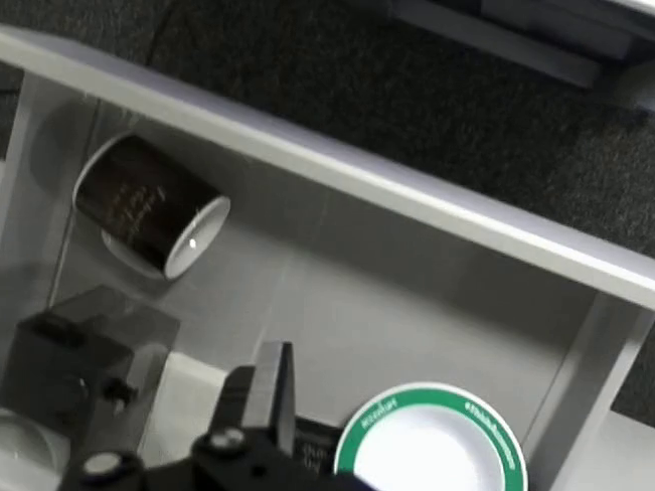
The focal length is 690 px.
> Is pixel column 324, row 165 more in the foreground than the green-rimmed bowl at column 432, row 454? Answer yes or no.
Yes
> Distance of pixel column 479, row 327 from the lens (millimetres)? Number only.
607
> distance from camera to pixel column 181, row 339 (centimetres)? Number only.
66.6
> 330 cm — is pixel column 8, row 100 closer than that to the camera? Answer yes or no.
Yes
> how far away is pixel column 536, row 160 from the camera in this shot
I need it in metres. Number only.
1.256
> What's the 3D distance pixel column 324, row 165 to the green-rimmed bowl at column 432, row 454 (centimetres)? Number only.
30.8
